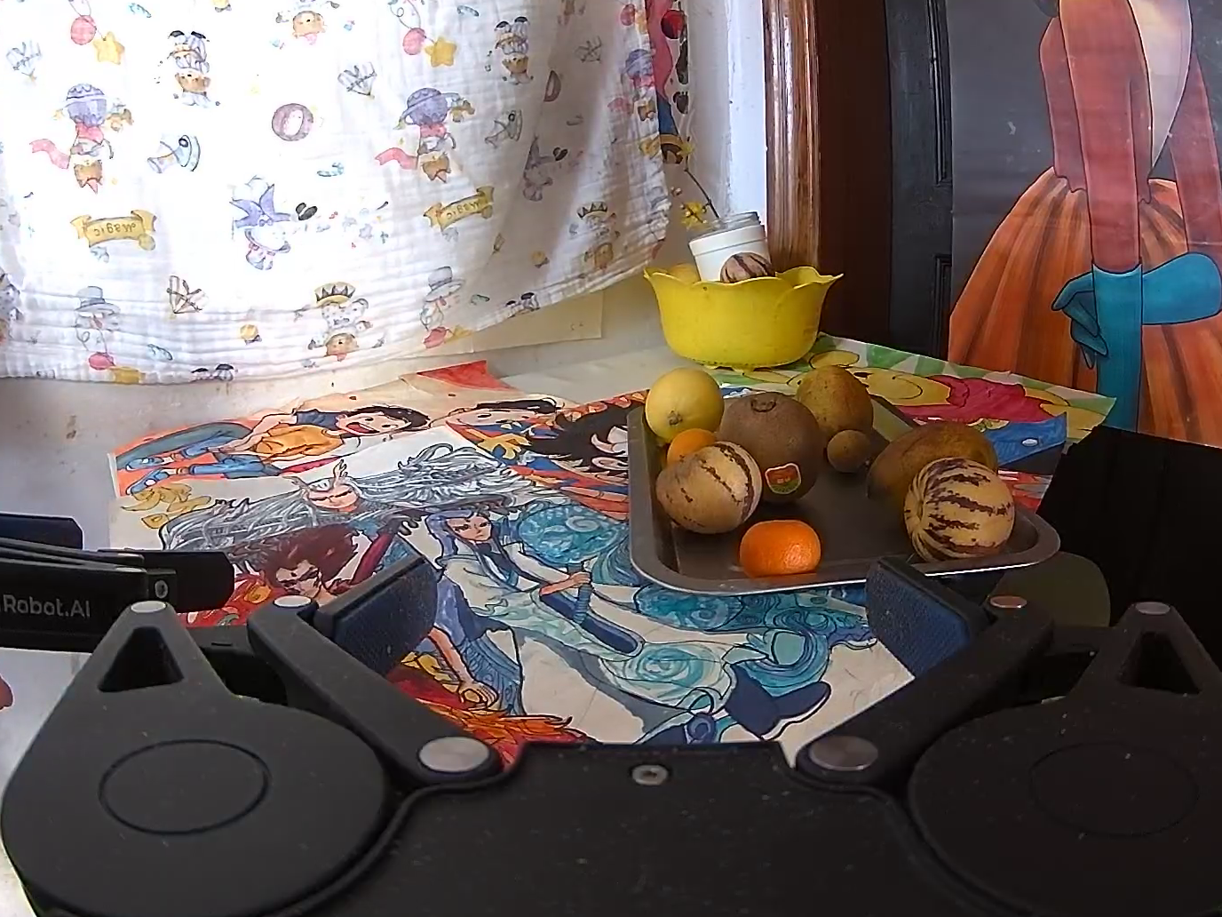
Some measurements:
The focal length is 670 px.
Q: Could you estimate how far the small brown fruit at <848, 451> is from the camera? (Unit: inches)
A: 15.6 in
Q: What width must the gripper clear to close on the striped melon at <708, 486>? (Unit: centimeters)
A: 4.9 cm
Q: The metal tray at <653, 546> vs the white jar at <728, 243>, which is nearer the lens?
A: The metal tray
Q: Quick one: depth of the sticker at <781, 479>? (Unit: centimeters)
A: 34.4 cm
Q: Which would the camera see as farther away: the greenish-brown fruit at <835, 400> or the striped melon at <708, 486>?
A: The greenish-brown fruit
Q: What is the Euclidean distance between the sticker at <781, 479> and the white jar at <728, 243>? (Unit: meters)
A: 0.380 m
